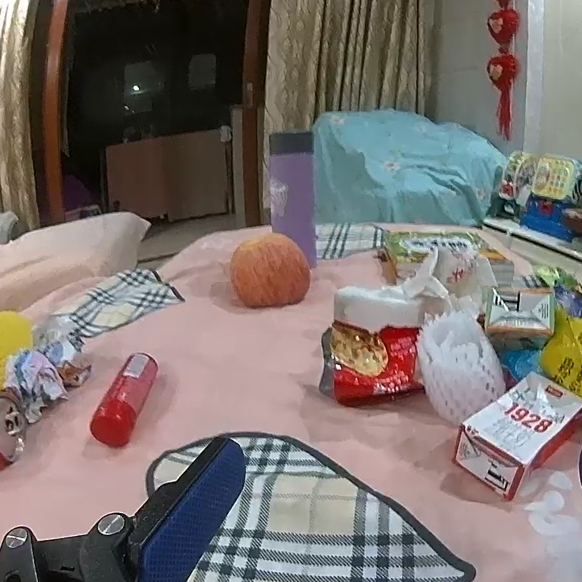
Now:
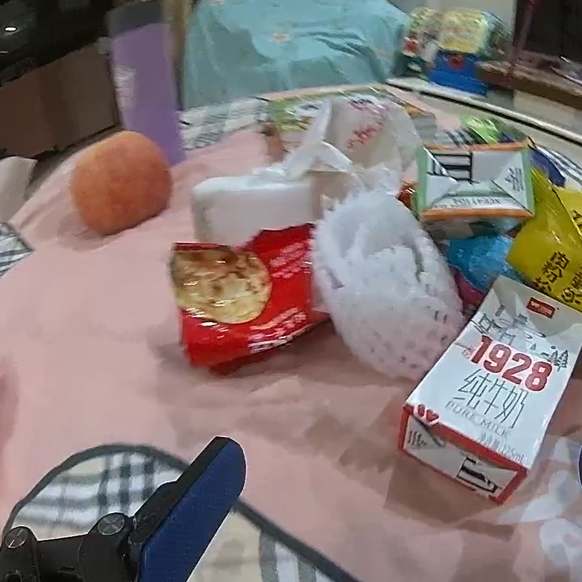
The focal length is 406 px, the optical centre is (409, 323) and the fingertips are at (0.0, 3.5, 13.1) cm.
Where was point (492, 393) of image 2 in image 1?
[512, 429]
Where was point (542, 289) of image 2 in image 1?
[557, 382]
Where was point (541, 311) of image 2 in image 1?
[553, 394]
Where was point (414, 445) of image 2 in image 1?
[462, 456]
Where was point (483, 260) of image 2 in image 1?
[524, 363]
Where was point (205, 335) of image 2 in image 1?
[346, 376]
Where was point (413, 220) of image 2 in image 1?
[482, 332]
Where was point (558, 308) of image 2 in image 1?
[565, 393]
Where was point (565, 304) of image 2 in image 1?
[570, 391]
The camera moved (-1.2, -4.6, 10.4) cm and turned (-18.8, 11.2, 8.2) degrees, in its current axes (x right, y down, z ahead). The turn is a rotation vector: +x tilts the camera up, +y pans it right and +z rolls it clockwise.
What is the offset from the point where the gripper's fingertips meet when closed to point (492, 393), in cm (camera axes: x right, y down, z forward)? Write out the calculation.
Same point in image 1: (512, 429)
Lens distortion: small
Corrected for the turn = (512, 429) rotated by (18.8, -11.2, -8.2) degrees = (432, 283)
Parallax in y = 283 - 393 = -110 px
Pixels from centre = 283 - 323 = -40 px
Depth = (focal length · move down - pixels from centre · move ahead) / parallax = (406 · (-4.6) - (-40) · 10.4) / (-110) = (-1867.6 - (-416)) / (-110) = -1451.6 / (-110) = 13.2 cm
Right of the camera = (x - centre x) · depth / focal length = (492 - 409) · 13.2 / 406 = 2.7 cm
Down from the camera = (y - centre y) · depth / focal length = (393 - 323) · 13.2 / 406 = 2.3 cm
Offset = (right, down, depth) - fingertips = (2.7, 2.3, 13.2) - (0.0, 3.5, 13.1) = (2.7, -1.2, 0.1) cm
Is that point where the fingertips would close? maybe
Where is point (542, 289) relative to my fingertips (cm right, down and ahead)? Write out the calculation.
Same point in image 1: (557, 382)
Lens distortion: too large to triangulate
Depth ≈ 17.3 cm
Right of the camera ≈ 5.9 cm
Down from the camera ≈ -1.5 cm
Offset = (right, down, depth) - fingertips = (5.9, -1.5, 17.3) - (0.0, 3.5, 13.1) = (5.9, -5.0, 4.2) cm
Is that point where the fingertips would close? no
